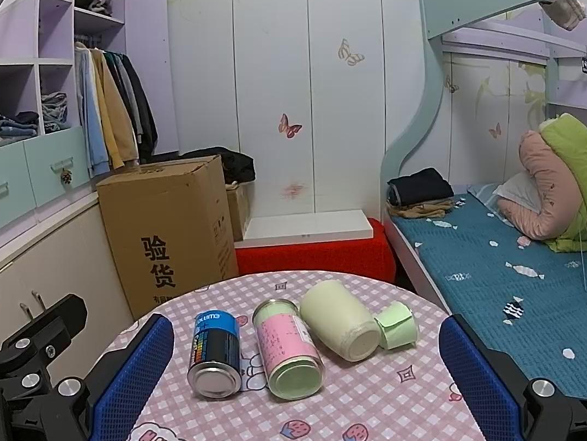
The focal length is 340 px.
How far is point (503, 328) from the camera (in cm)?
80.3
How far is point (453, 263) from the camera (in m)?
1.18
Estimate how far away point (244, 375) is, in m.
0.41
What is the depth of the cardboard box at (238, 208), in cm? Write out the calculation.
True size ~ 27.4 cm
Edges: (238, 184), (238, 240)
Apparent size = 240 - 184 = 56 px
Depth = focal length * true size / apparent size = 340 * 27.4 / 56 = 166.4 cm
